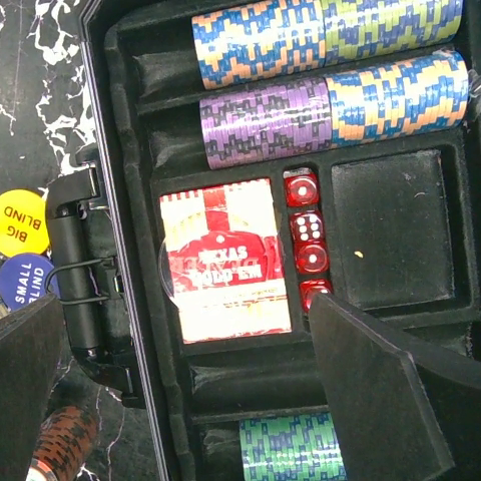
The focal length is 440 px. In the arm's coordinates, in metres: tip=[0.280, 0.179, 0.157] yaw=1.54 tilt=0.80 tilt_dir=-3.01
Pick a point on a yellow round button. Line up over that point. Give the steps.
Yellow round button: pixel (16, 212)
Spot straight below the gripper: (206, 259)
Gap right in the picture ~ -0.136 m
Gap up in the picture ~ 0.027 m
Picture right, in the arm's axes = (cos(yaw), sin(yaw)) = (cos(1.54), sin(1.54)) = (0.031, 1.000)
Picture up, in the arm's axes = (-sin(yaw), cos(yaw)) = (-1.000, 0.031)
Move = gap right * picture right + gap up * picture up = -0.136 * (0.031, 1.000) + 0.027 * (-1.000, 0.031) = (-0.031, -0.135) m
Goal = tip + move = (0.280, 0.179) + (-0.031, -0.135) = (0.249, 0.044) m
Length of the move = sqrt((-0.031)**2 + (-0.135)**2) = 0.139 m
Lined up already (within 0.02 m)? 0.139 >= 0.02, so no
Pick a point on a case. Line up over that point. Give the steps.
Case: pixel (465, 214)
Spot straight below the gripper: (206, 259)
Gap right in the picture ~ 0.144 m
Gap up in the picture ~ 0.025 m
Picture right, in the arm's axes = (cos(yaw), sin(yaw)) = (cos(1.54), sin(1.54)) = (0.031, 1.000)
Picture up, in the arm's axes = (-sin(yaw), cos(yaw)) = (-1.000, 0.031)
Move = gap right * picture right + gap up * picture up = 0.144 * (0.031, 1.000) + 0.025 * (-1.000, 0.031) = (-0.021, 0.145) m
Goal = tip + move = (0.280, 0.179) + (-0.021, 0.145) = (0.259, 0.324) m
Length of the move = sqrt((-0.021)**2 + 0.145**2) = 0.147 m
Lined up already (within 0.02 m)? 0.147 >= 0.02, so no
